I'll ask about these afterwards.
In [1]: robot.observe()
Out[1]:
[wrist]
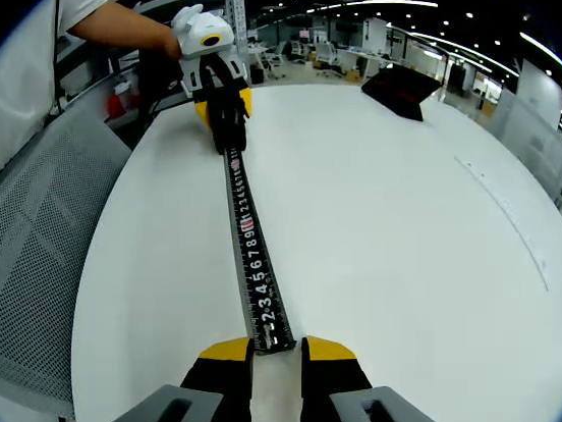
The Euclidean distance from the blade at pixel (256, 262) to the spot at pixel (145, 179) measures nine inches.
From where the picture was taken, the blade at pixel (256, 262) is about six inches away.
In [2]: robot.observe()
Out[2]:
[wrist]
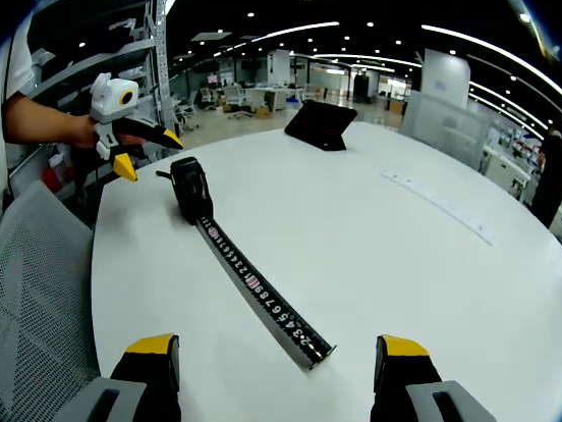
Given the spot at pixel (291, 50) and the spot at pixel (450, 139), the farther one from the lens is the spot at pixel (291, 50).
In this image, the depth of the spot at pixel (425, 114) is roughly thirty-four inches.
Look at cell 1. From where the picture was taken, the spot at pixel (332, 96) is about nineteen inches away.
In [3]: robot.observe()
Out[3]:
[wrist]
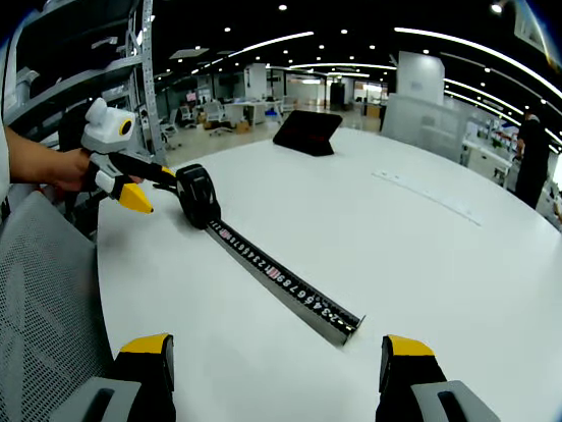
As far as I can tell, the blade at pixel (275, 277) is nine inches from the camera.
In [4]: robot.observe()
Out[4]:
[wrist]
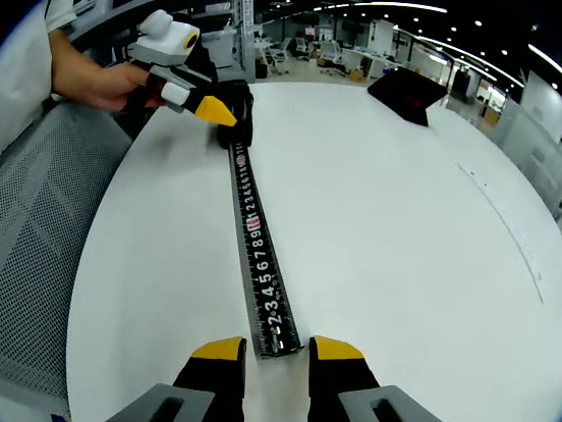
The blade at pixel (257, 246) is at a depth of six inches.
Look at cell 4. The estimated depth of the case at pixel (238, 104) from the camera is ten inches.
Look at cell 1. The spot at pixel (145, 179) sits ten inches from the camera.
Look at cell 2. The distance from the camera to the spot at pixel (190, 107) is one hundred seventy-six inches.
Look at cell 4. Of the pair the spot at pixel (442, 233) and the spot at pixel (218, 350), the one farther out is the spot at pixel (442, 233).
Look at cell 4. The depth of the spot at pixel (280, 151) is eleven inches.
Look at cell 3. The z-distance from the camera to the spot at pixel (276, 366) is six inches.
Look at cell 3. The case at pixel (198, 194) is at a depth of eleven inches.
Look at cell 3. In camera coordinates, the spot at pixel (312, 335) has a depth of seven inches.
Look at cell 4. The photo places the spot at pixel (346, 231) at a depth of seven inches.
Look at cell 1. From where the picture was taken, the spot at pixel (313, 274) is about six inches away.
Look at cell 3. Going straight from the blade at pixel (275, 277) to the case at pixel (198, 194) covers six inches.
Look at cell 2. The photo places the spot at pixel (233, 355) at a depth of six inches.
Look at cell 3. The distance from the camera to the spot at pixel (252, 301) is eight inches.
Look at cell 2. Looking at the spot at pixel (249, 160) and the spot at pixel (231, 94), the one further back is the spot at pixel (231, 94).
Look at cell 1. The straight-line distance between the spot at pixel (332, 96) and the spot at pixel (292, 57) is two hundred four inches.
